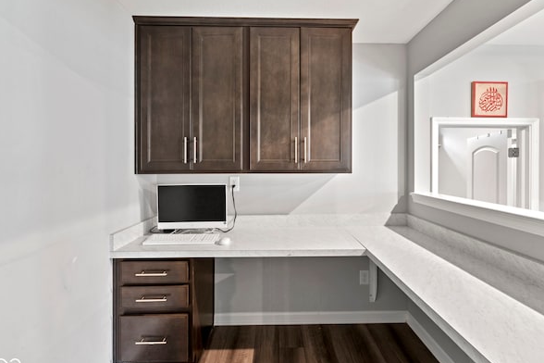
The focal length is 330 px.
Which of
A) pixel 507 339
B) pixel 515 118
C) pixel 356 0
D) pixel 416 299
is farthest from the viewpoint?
pixel 515 118

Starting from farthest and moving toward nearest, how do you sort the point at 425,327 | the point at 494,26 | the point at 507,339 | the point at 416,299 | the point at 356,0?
1. the point at 425,327
2. the point at 356,0
3. the point at 494,26
4. the point at 416,299
5. the point at 507,339

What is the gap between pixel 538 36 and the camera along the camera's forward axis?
8.71 ft

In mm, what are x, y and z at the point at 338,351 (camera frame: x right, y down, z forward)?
(464, 1190, 2311)

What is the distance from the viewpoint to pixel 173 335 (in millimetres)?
1971

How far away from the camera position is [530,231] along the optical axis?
4.80 ft

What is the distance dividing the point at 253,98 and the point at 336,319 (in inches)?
73.5

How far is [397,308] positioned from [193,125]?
217 centimetres

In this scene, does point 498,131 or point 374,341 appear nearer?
point 374,341

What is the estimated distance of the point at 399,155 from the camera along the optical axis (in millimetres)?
2737

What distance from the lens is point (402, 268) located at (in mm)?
1656

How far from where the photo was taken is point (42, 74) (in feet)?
4.50

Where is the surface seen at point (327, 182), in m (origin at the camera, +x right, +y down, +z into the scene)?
(0.45, 0.01, 2.73)

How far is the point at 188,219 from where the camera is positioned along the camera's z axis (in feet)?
7.93

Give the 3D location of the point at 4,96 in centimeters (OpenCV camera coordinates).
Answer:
(-93, -29, 118)

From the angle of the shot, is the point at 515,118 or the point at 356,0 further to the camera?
the point at 515,118

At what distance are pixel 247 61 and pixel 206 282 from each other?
5.24 ft

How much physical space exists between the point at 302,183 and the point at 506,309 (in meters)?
1.71

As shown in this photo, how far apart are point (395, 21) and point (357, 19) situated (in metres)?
0.27

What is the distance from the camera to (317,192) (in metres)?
2.73

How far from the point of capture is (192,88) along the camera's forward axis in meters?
2.31

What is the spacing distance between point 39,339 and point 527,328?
1777 millimetres

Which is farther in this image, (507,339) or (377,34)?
(377,34)
